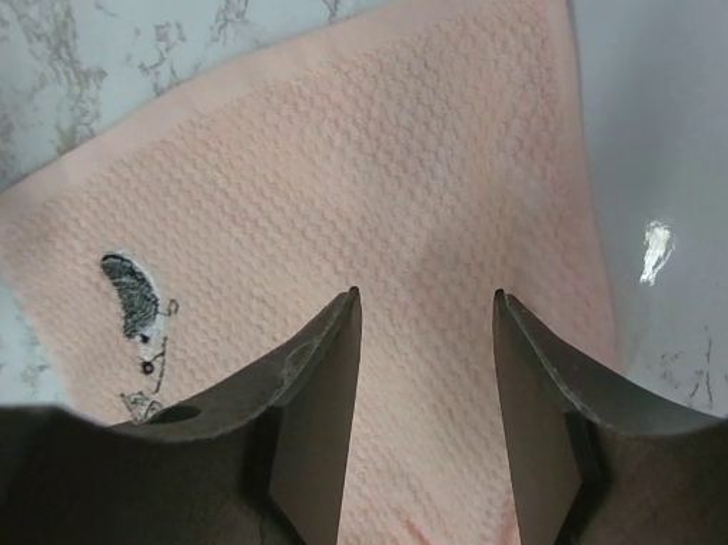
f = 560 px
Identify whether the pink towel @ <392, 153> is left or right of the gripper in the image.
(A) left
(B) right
A
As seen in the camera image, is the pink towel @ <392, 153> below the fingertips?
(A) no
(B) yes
A
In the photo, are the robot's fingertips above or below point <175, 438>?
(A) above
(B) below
A
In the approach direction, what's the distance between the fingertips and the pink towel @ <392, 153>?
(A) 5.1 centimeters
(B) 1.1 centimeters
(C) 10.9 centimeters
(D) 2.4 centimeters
A
